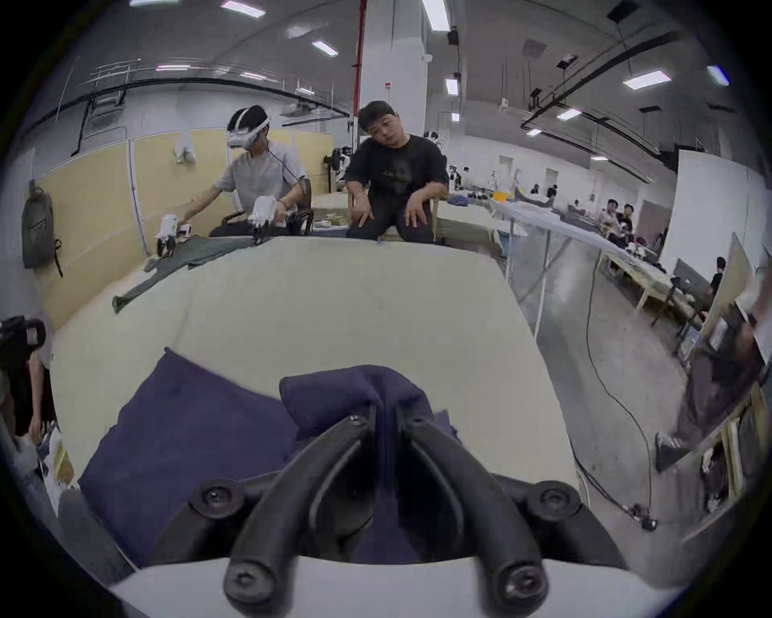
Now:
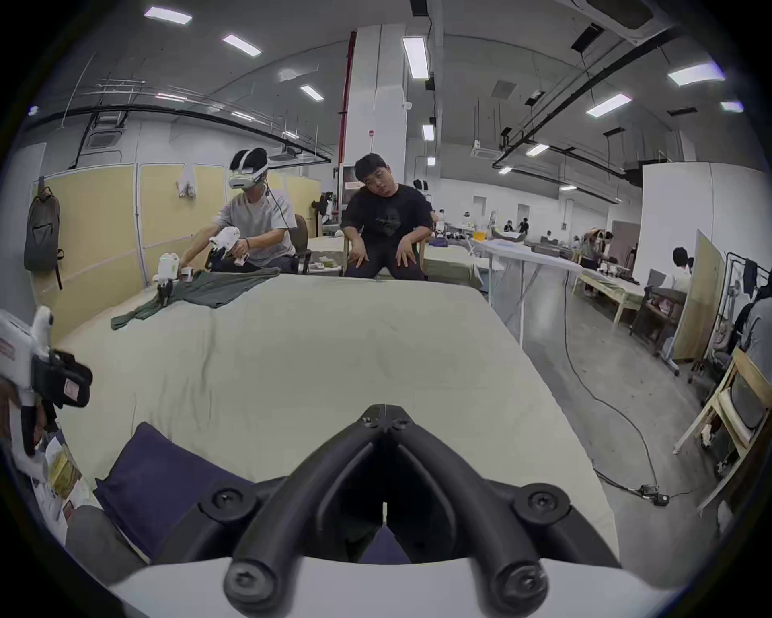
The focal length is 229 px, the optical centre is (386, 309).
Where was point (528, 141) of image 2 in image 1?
[560, 104]
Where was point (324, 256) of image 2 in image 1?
[333, 213]
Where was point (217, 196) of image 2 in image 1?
[219, 158]
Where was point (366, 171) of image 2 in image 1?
[371, 119]
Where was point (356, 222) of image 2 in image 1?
[361, 176]
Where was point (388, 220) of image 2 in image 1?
[397, 174]
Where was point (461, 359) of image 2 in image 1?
[457, 354]
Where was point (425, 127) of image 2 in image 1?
[448, 81]
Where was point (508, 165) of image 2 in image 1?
[538, 127]
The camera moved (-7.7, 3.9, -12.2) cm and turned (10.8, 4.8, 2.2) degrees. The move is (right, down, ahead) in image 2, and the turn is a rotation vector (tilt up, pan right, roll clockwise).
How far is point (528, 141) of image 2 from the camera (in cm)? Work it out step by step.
Same point in image 1: (560, 104)
Lens distortion: too large to triangulate
Depth by eye: about 455.0 cm
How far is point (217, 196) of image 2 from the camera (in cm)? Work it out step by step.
Same point in image 1: (219, 158)
Lens distortion: too large to triangulate
Depth by eye: about 161.9 cm
